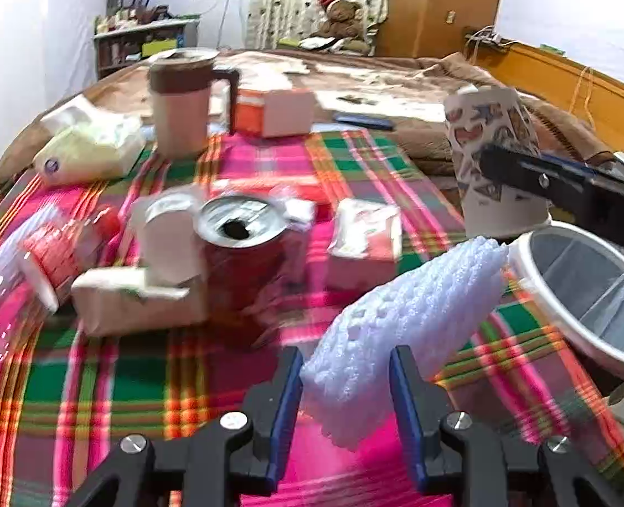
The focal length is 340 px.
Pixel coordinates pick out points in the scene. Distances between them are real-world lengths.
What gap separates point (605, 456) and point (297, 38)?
2823 mm

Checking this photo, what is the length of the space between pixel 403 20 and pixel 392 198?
2209mm

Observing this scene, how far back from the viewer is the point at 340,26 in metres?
2.175

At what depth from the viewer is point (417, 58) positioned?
1744mm

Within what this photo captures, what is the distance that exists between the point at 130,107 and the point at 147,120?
146mm

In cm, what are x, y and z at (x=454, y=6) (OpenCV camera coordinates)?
(83.6, -156.6, 157.7)

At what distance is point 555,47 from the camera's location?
1209 millimetres

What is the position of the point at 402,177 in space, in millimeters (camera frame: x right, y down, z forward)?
(111, -94, 406)

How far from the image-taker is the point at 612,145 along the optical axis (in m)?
0.914

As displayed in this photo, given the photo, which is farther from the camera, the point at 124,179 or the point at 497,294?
the point at 124,179

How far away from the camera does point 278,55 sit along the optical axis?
1.523 metres

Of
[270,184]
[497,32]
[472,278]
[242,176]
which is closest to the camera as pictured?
[472,278]

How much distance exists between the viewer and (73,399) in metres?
0.158

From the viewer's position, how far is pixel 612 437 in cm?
14.7

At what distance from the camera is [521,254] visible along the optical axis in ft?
1.006

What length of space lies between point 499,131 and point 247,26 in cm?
270.4

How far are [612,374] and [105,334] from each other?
0.418 metres

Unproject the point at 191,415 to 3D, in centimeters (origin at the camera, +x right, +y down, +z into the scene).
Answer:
(-6.9, 8.8, 16.6)

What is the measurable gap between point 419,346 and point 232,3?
2.837 m

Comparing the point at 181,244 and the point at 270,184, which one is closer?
the point at 181,244

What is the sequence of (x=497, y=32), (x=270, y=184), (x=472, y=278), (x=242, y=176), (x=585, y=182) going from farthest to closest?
(x=497, y=32)
(x=242, y=176)
(x=270, y=184)
(x=472, y=278)
(x=585, y=182)

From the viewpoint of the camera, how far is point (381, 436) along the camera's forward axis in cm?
16.5

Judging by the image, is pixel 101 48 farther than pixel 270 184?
Yes
